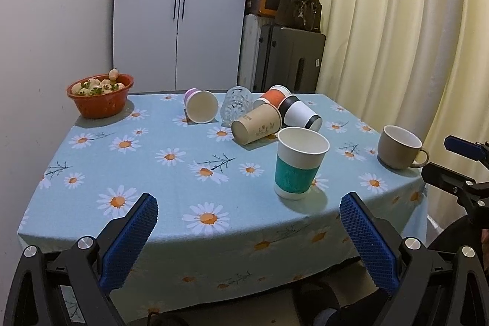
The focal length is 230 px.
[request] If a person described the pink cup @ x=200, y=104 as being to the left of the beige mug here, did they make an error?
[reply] no
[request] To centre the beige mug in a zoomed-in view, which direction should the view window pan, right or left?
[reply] right
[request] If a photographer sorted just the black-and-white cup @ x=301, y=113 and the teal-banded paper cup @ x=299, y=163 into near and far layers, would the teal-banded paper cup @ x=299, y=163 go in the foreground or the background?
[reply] the foreground
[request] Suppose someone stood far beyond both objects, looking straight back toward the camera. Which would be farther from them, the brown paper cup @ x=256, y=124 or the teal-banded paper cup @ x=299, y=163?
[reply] the teal-banded paper cup
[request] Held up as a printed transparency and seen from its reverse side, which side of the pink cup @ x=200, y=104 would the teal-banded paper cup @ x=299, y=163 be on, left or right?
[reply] left
